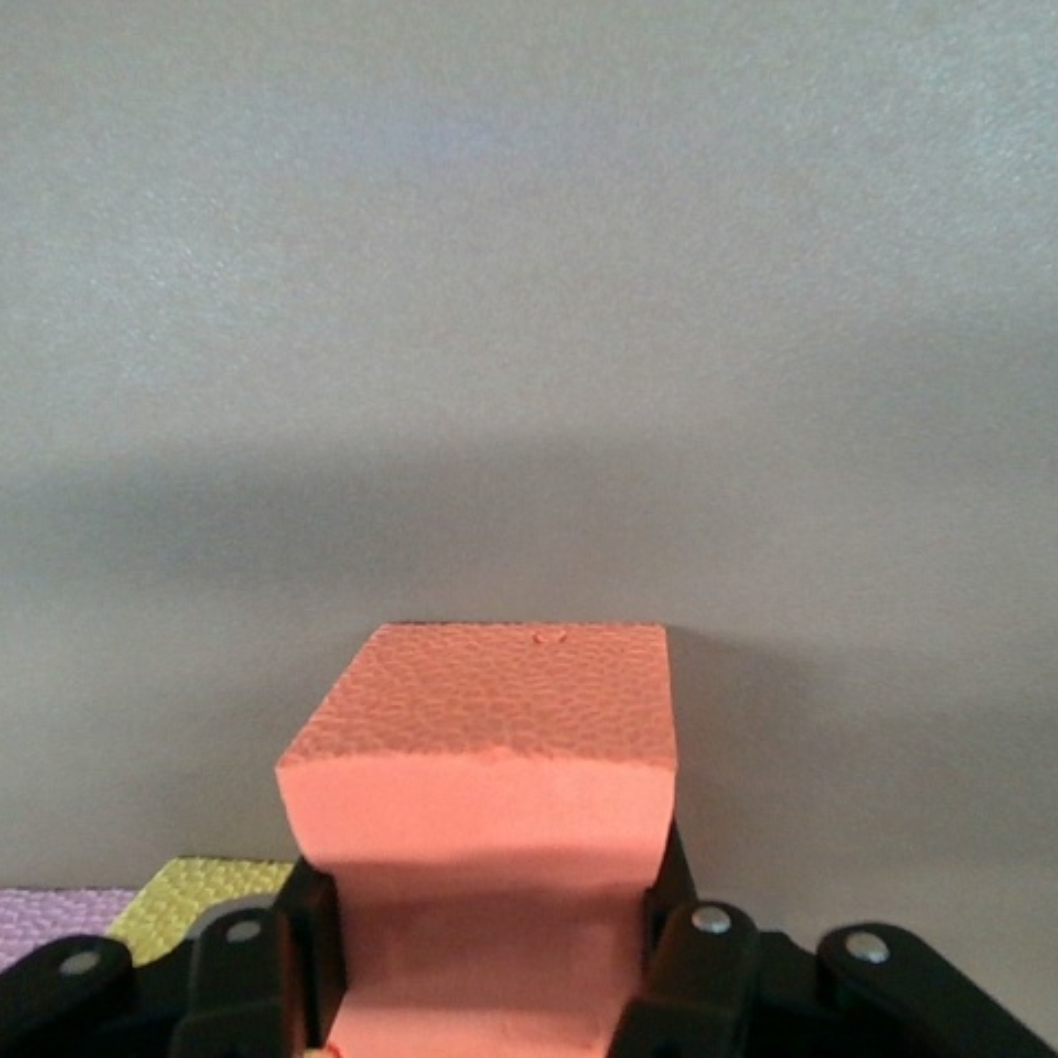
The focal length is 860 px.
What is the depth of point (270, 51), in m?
0.157
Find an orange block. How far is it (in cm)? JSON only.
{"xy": [479, 776], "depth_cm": 11.4}
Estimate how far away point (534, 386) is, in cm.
16.6
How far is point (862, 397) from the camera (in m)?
0.159
